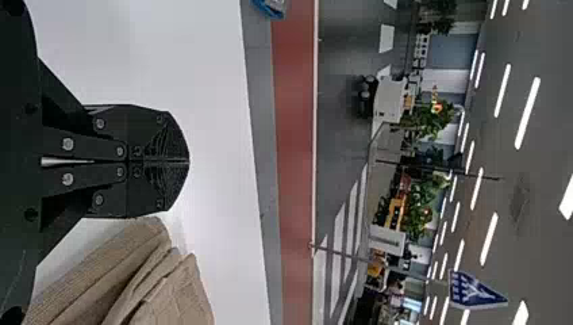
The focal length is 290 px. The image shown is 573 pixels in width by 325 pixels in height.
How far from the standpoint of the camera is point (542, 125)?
14.816 ft

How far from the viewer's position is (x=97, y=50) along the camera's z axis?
0.26 m

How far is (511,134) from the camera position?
5.96 meters

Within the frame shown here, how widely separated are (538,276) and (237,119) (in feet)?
16.57

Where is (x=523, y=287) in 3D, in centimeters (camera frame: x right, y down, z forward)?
(343.9, 183.4, 420.5)

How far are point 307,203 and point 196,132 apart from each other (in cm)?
303.9

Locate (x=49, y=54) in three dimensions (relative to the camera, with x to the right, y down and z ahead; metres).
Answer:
(-0.187, -0.084, 0.229)

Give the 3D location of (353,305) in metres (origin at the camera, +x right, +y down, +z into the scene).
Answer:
(1.868, 4.033, 8.157)

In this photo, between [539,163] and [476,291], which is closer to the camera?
[476,291]

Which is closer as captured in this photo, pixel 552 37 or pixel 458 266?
pixel 552 37

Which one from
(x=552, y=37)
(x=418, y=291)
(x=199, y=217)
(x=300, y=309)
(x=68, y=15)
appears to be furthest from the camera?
(x=418, y=291)

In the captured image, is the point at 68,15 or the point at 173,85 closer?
the point at 68,15

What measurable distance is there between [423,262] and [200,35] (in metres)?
15.77

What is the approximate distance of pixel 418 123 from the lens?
8.42 m

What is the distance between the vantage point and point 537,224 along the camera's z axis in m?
4.13

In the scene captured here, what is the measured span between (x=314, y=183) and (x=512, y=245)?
3.97m

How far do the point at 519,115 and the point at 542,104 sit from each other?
43.73 inches

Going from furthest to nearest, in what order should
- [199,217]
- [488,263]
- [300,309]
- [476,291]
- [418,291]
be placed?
[418,291] → [488,263] → [300,309] → [476,291] → [199,217]

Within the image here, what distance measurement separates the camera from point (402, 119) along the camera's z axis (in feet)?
27.95

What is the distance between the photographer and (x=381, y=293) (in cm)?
930.9

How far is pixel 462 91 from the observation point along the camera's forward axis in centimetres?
1375.2

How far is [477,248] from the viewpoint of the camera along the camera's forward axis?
7047mm

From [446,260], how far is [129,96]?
1246.8 centimetres
